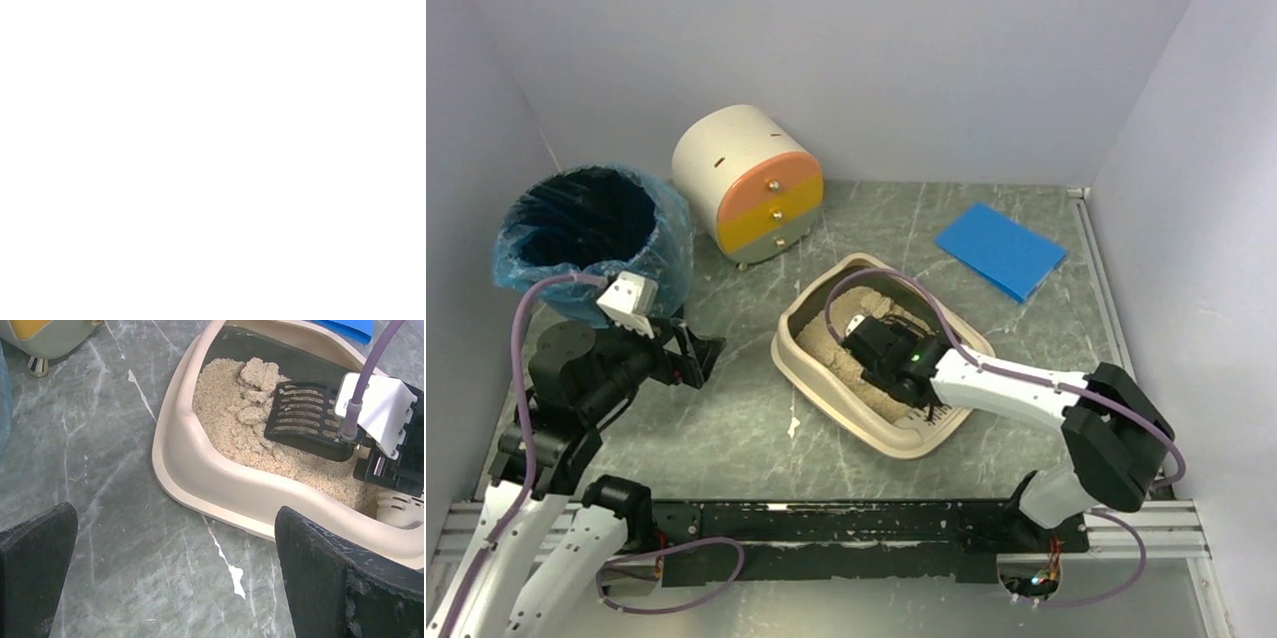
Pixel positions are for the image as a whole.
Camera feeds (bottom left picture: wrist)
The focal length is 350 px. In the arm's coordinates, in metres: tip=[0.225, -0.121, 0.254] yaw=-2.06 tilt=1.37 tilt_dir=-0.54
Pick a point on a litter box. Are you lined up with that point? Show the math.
Litter box: at (228, 491)
Where the gripper would land, going straight down: (122, 592)
Offset right in the picture ≈ 0.091 m
Offset up in the picture ≈ 0.091 m
Picture right, in the arm's axes = (cos(yaw), sin(yaw)) = (cos(-2.06), sin(-2.06)) = (-0.470, -0.883)
Picture up, in the arm's axes = (-sin(yaw), cos(yaw)) = (0.883, -0.470)
Move = offset right * picture right + offset up * picture up = 0.091 * (-0.470, -0.883) + 0.091 * (0.883, -0.470) = (0.038, -0.123) m
New position = tip + move = (0.225, -0.121) + (0.038, -0.123) = (0.263, -0.244) m
Distance to move = sqrt(0.038^2 + (-0.123)^2) = 0.129 m
Lined up (within 0.02 m)? 0.129 >= 0.02, so no
